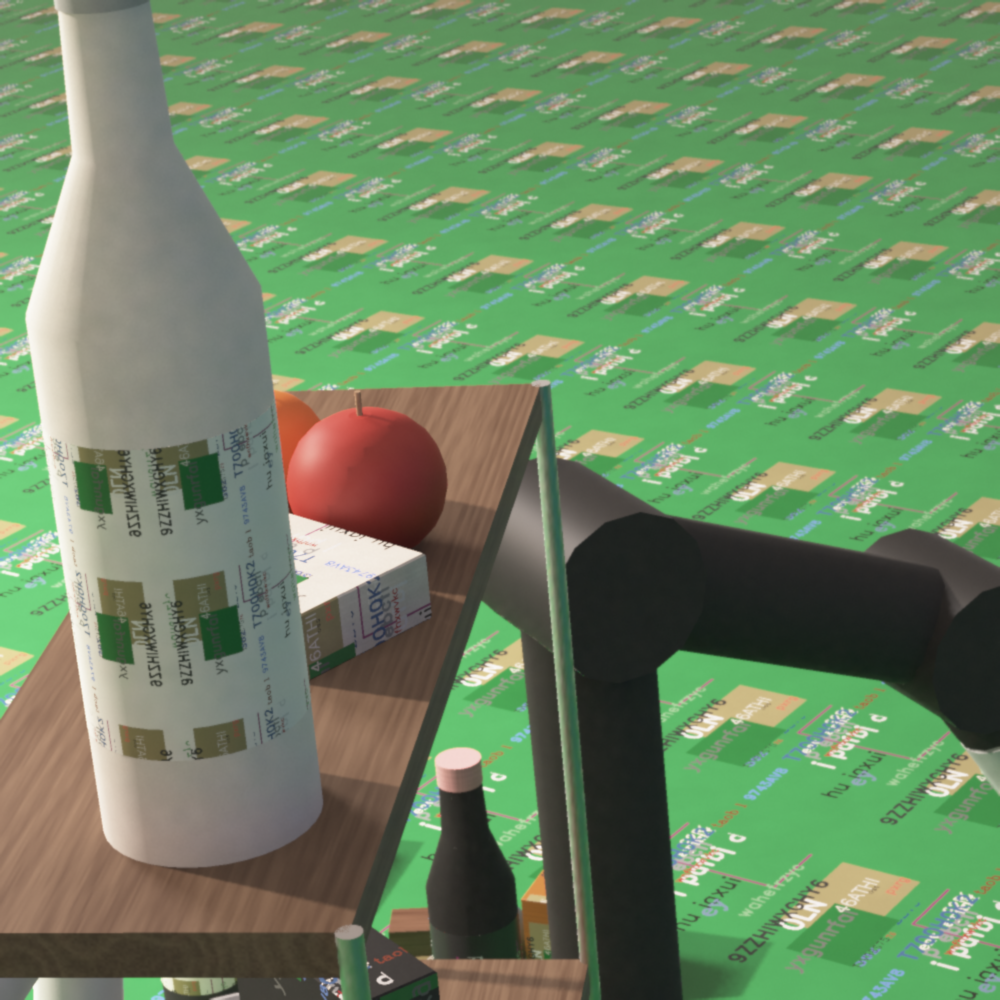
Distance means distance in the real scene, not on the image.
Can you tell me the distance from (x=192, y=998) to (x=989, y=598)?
654 millimetres

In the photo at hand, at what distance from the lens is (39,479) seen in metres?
3.128

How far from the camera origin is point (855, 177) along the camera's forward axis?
12.756ft

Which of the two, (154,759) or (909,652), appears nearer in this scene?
(154,759)

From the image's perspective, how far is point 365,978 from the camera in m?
0.954

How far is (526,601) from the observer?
1602 mm

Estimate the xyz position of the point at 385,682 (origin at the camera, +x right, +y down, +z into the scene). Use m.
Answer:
(-0.043, 0.068, 1.117)

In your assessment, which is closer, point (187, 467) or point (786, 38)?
point (187, 467)

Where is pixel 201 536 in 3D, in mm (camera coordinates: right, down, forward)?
(-95, 12, 955)

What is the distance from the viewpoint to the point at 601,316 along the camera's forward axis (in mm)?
3461

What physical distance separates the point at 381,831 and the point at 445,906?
97.1cm

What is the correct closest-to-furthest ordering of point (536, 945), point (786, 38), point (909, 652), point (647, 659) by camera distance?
point (647, 659) → point (909, 652) → point (536, 945) → point (786, 38)

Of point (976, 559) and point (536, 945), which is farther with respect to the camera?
point (536, 945)

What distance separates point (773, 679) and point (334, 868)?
1584 millimetres

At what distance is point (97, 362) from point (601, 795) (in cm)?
77.5

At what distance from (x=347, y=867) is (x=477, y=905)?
985 mm

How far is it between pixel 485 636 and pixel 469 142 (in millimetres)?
1648

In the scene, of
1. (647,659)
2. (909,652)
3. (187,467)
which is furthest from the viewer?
(909,652)

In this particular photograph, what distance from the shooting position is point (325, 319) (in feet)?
11.595

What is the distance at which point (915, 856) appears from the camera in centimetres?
224.9

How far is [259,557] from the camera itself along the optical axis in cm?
97.0

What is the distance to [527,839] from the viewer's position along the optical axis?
7.623 feet

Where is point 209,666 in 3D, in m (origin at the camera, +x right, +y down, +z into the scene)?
(-0.094, 0.054, 0.971)
